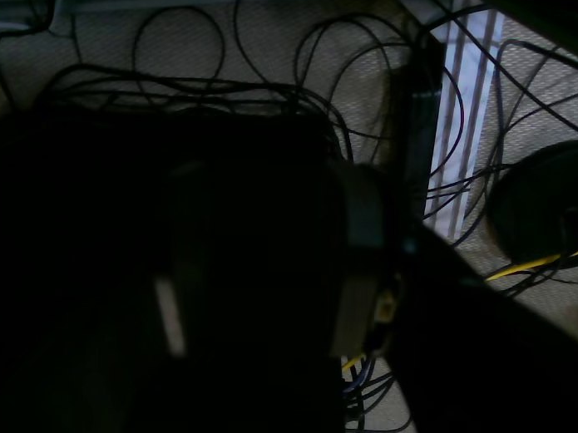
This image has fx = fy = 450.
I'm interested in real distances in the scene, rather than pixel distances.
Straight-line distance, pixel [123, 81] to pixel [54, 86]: 10.8 cm.
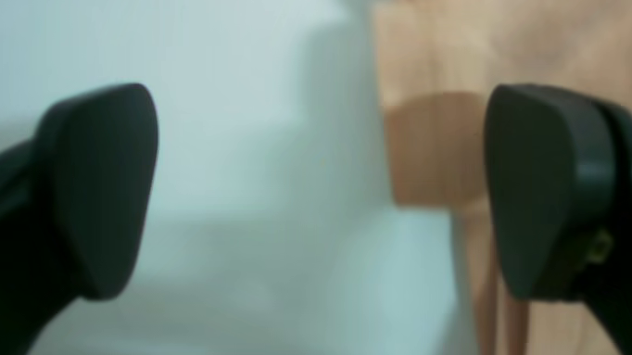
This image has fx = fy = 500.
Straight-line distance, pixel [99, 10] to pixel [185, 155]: 6.1 cm.
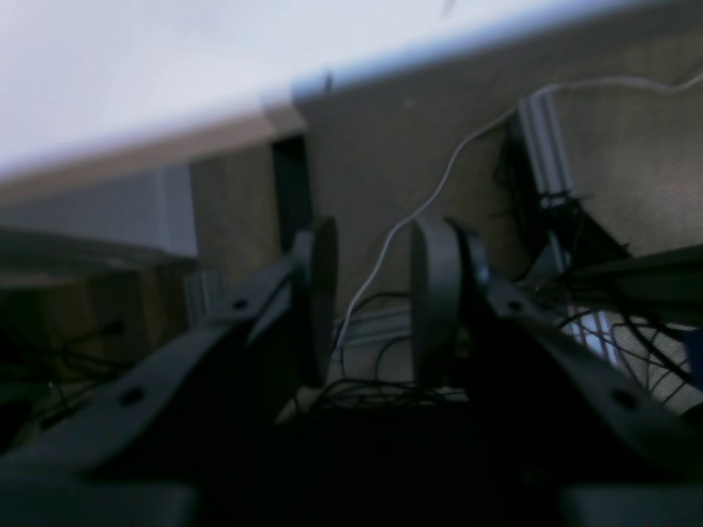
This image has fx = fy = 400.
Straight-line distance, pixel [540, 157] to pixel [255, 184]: 68.7 cm.
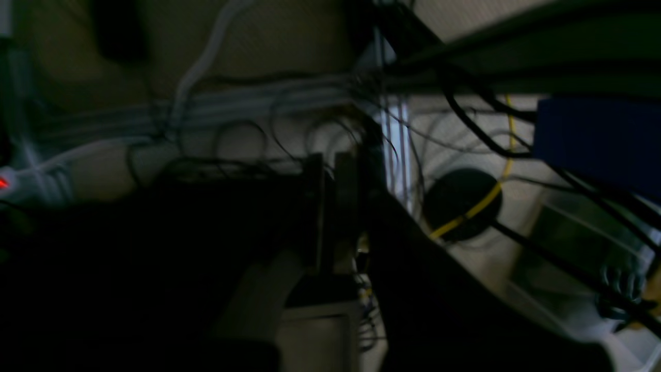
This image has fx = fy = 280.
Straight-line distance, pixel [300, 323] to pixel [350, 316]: 5.0 cm.
